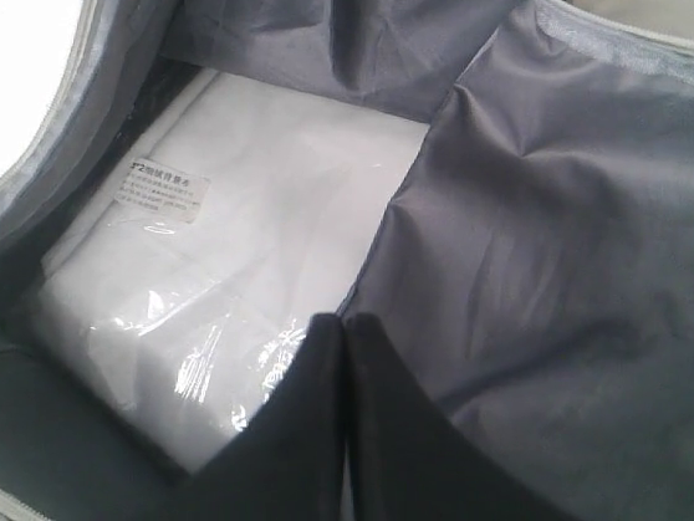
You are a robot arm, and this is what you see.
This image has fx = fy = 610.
The physical width of the printed label comes out to 0.029 metres.
Judging from the image, the printed label is about 0.047 metres long.
